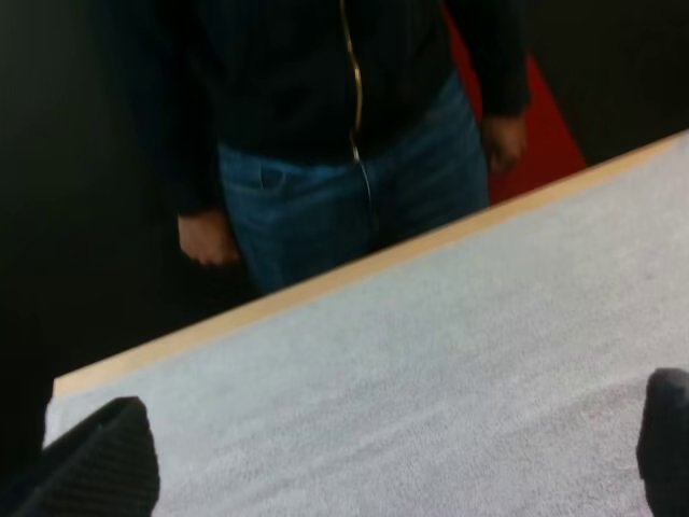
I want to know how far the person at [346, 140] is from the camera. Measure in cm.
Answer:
Roughly 84.5 cm.
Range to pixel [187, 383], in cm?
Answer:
Roughly 74.2 cm.
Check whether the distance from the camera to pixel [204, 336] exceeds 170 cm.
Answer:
Nope.
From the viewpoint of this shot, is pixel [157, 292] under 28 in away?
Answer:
Nope.
